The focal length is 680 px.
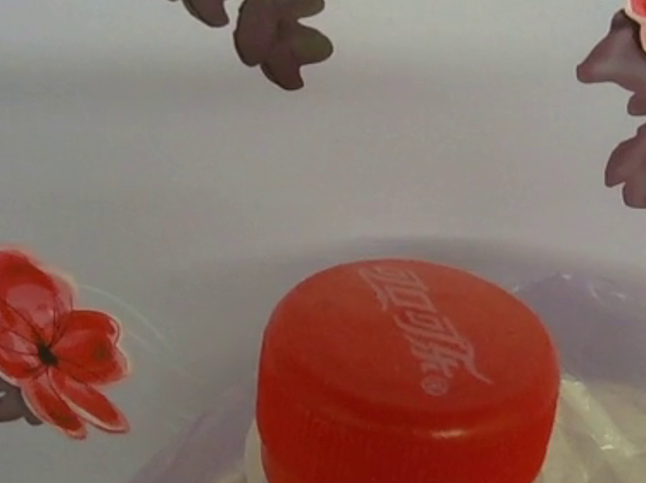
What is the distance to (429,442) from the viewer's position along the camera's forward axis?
6.3cm

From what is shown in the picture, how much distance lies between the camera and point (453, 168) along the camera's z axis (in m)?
0.250

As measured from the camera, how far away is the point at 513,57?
0.226m

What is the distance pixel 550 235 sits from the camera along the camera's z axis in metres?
0.263

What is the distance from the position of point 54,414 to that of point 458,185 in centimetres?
23.6

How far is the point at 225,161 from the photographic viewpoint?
0.842ft

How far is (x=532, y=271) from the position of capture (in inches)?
10.73

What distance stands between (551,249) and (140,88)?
165 millimetres

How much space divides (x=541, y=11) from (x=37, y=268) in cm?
22.1

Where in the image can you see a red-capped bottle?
(408,404)

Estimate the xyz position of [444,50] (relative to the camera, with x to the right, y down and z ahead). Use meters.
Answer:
(0.040, -0.062, 0.227)

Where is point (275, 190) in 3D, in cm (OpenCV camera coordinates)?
(-1.8, -1.9, 26.2)

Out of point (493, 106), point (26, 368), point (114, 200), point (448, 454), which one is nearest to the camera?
point (448, 454)

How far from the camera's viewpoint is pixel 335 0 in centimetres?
22.2

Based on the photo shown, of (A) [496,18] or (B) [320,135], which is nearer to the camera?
(A) [496,18]

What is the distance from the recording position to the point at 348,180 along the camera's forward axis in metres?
0.257

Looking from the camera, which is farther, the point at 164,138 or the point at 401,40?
the point at 164,138

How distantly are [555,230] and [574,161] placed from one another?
0.097 ft
